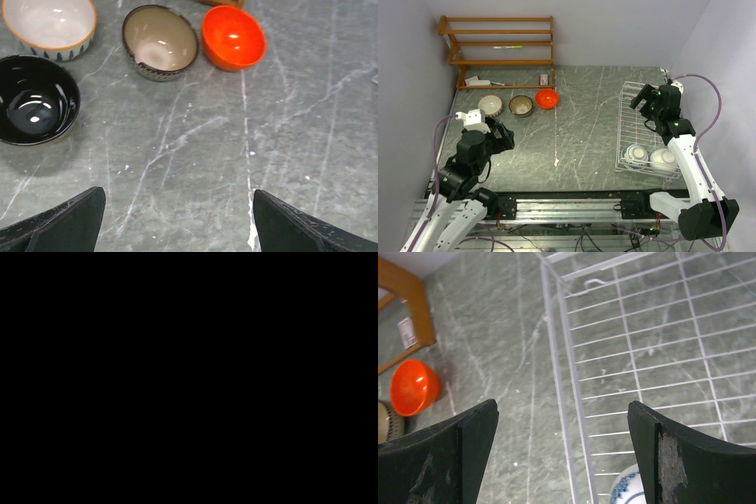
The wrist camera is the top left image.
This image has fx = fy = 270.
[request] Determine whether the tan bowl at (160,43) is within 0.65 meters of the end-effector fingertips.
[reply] yes
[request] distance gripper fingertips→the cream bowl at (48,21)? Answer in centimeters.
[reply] roughly 36.9 centimeters
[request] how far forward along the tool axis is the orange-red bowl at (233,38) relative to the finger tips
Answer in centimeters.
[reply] roughly 38.1 centimeters
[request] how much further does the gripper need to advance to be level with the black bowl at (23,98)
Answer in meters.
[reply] roughly 0.194 meters
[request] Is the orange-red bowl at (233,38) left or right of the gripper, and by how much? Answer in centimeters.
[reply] right by 8.5 centimeters
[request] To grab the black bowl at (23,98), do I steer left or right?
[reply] left
